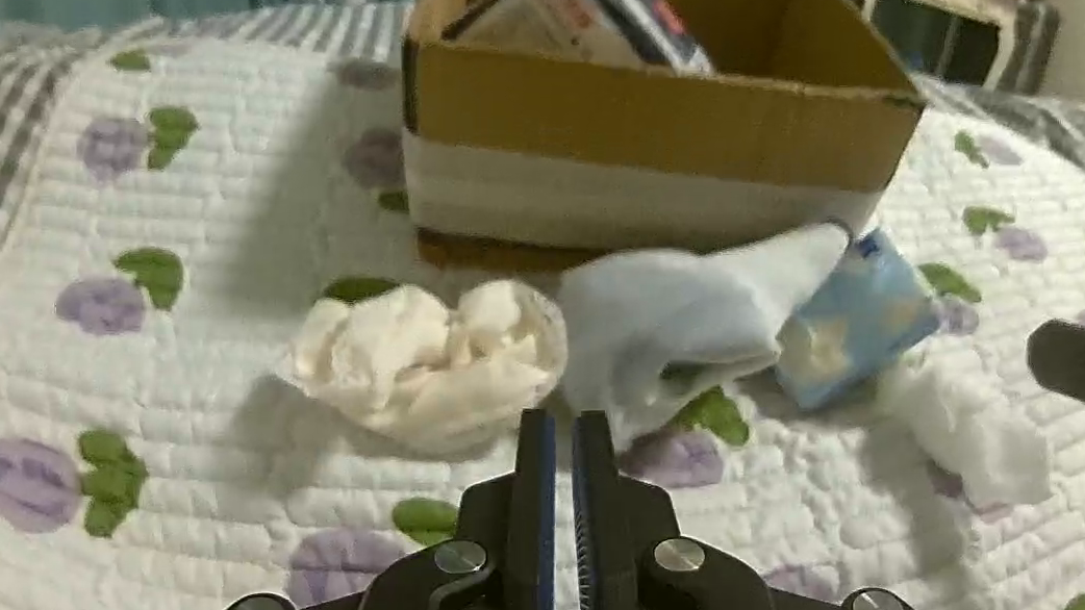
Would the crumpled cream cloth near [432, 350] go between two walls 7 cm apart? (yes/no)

Yes

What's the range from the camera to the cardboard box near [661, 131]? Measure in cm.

~23.4 cm

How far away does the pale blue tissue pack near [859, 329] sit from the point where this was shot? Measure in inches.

~9.4 in

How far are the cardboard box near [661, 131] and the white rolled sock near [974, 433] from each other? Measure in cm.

~16.6 cm

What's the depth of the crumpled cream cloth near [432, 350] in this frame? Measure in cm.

~21.1 cm

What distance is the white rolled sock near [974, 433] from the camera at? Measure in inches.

~7.7 in

